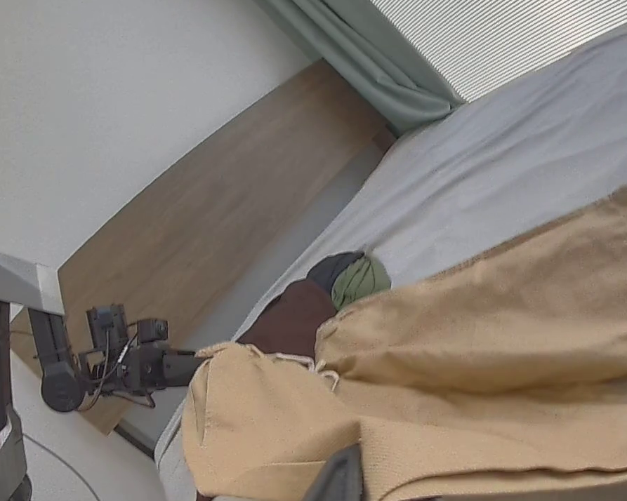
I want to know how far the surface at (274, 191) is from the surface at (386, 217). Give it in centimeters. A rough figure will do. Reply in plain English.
The surface at (274, 191) and the surface at (386, 217) sit about 51 centimeters from each other.
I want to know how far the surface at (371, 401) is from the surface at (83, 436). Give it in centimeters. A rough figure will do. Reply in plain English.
The surface at (371, 401) and the surface at (83, 436) sit about 96 centimeters from each other.
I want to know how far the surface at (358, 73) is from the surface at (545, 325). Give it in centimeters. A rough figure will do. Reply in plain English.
The surface at (358, 73) and the surface at (545, 325) sit about 126 centimeters from each other.
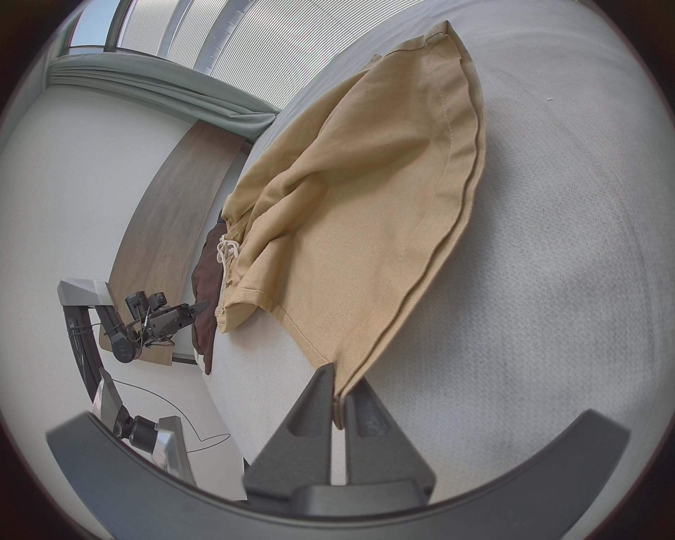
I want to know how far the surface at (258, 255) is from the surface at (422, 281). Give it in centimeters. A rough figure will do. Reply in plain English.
The surface at (258, 255) and the surface at (422, 281) sit about 17 centimeters from each other.
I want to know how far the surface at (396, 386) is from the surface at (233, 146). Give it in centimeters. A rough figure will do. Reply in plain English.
The surface at (396, 386) and the surface at (233, 146) sit about 152 centimeters from each other.
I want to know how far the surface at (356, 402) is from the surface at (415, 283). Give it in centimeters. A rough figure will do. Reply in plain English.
The surface at (356, 402) and the surface at (415, 283) sit about 5 centimeters from each other.
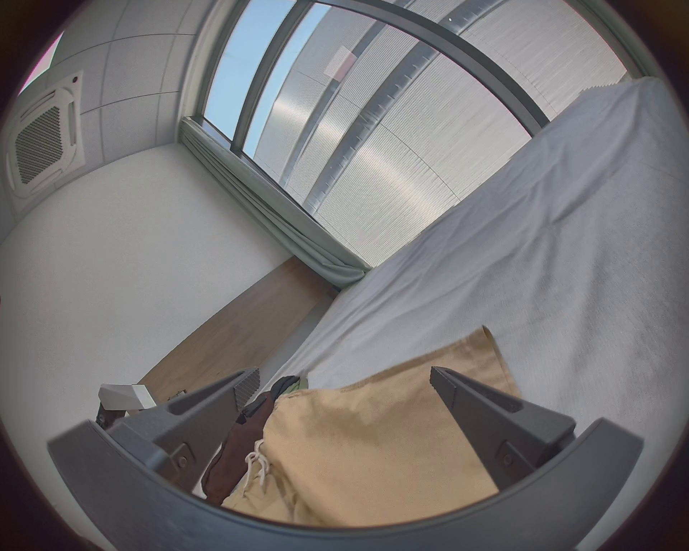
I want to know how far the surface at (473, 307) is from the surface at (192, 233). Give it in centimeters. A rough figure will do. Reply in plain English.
The surface at (473, 307) and the surface at (192, 233) sit about 156 centimeters from each other.
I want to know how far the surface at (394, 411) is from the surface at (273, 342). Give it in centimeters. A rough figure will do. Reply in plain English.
The surface at (394, 411) and the surface at (273, 342) sit about 99 centimeters from each other.
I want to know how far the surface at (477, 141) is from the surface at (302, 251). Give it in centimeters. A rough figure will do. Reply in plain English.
The surface at (477, 141) and the surface at (302, 251) sit about 126 centimeters from each other.
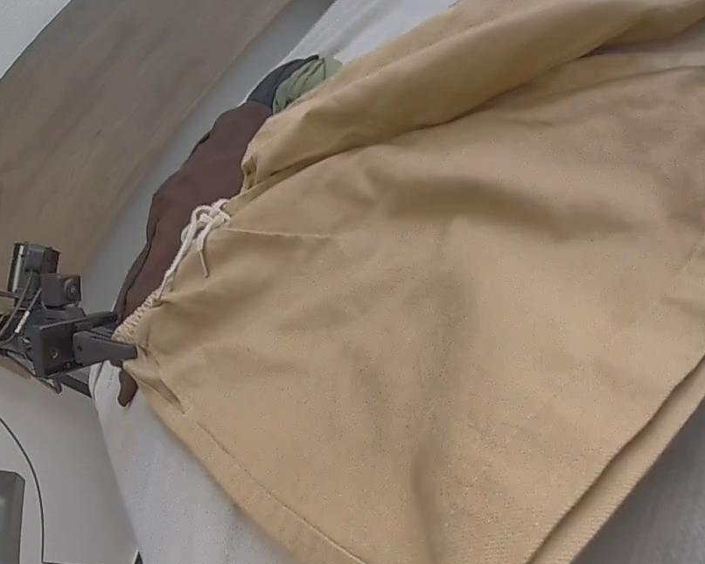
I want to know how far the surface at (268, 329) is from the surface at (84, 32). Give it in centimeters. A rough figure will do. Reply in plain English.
The surface at (268, 329) and the surface at (84, 32) sit about 106 centimeters from each other.
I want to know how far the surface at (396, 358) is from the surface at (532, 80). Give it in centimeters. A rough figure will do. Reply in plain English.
The surface at (396, 358) and the surface at (532, 80) sit about 16 centimeters from each other.
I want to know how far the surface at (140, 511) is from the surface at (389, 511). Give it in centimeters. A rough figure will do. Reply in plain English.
The surface at (140, 511) and the surface at (389, 511) sit about 31 centimeters from each other.
